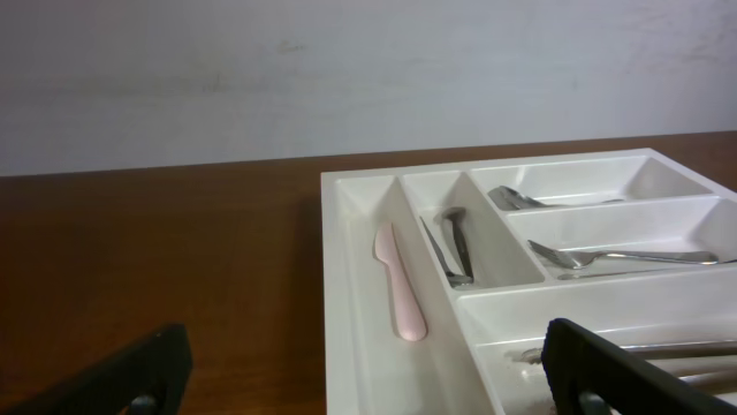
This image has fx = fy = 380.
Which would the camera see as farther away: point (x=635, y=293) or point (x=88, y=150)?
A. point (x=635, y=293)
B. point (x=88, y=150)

B.

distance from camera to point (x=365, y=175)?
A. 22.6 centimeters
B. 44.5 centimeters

B.

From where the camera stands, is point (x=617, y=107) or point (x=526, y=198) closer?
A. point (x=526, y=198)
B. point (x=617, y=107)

A.

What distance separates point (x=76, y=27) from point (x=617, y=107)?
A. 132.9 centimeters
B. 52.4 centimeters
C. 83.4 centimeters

C.

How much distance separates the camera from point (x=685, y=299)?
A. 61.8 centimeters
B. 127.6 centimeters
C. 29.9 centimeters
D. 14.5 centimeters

C.

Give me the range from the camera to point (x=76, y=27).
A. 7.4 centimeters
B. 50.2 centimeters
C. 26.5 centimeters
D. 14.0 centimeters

B.

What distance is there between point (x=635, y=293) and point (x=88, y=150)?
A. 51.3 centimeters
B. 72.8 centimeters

B.

